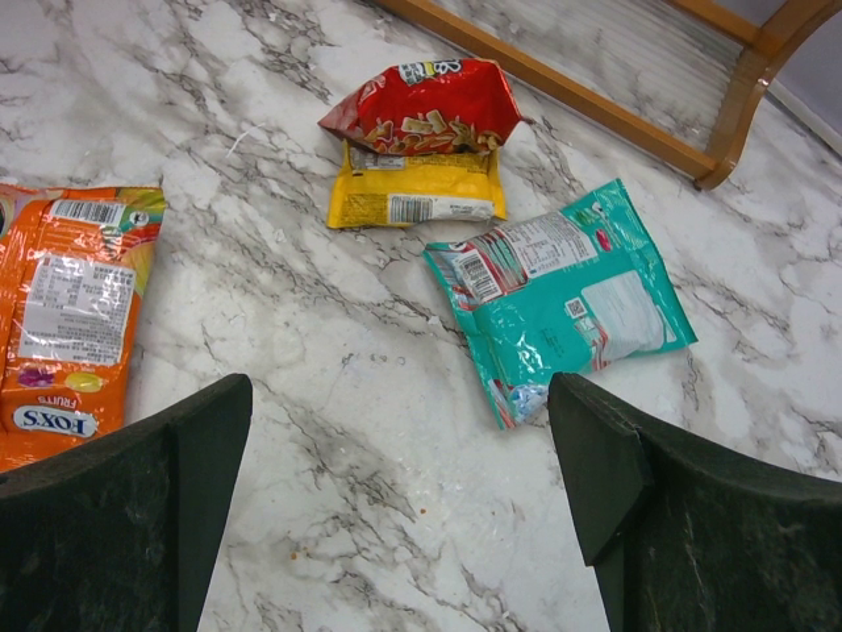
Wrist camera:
Give me the fingertip distance to the yellow packet near 378,190. Tell me briefly.
=> The fingertips are 23.4 cm from the yellow packet near 378,190.
Quick check: fingertips to the teal packet near 566,290, along the approach axis, how far? Tell me briefly.
=> I'd say 15.2 cm.
Which way, and how far, should the hand shift sideways to be centered on the teal packet near 566,290? Tell me briefly.
=> 10.5 cm right, roughly.
